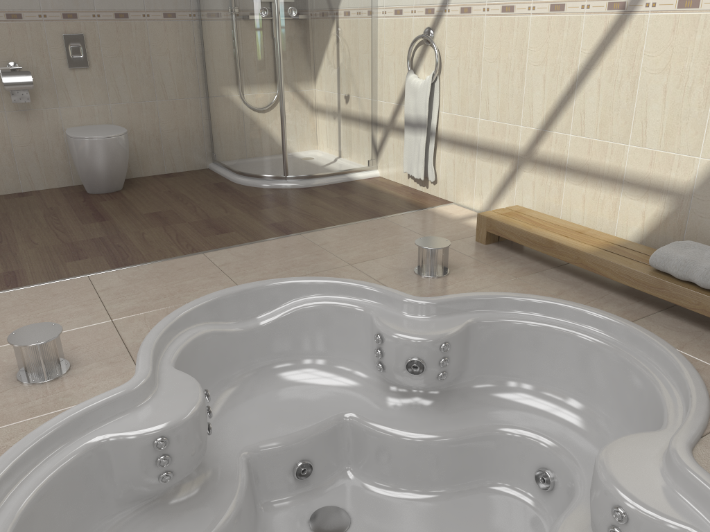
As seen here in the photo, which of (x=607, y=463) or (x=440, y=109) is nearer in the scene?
(x=607, y=463)

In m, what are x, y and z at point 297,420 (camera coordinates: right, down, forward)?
(-0.22, 0.58, 2.30)

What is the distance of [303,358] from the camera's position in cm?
254

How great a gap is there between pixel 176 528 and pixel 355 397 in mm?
850

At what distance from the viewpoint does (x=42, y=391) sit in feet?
5.87

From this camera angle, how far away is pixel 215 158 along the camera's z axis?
4417 mm

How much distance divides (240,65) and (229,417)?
7.63 ft

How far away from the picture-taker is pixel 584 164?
9.00 feet

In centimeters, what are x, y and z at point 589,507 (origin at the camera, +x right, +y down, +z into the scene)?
(71, 74, 187)

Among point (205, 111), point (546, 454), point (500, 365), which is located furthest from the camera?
point (205, 111)

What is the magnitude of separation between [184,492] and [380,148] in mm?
2767

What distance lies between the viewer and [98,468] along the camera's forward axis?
1674 millimetres

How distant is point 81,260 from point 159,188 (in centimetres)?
129

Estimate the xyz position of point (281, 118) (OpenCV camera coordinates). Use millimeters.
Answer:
(-456, -915, 3801)

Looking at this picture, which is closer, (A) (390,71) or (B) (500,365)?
(B) (500,365)

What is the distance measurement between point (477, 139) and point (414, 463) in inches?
71.3

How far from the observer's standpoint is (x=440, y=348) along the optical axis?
219cm

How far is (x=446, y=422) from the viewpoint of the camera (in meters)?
2.27

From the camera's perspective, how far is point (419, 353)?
2.19 metres

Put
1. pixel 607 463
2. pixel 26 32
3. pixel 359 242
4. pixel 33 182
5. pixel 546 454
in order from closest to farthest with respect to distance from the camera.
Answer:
pixel 607 463
pixel 546 454
pixel 359 242
pixel 26 32
pixel 33 182

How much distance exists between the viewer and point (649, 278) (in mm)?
2191

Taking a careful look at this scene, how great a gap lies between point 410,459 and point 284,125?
2.32 meters

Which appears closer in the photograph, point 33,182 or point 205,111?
point 33,182
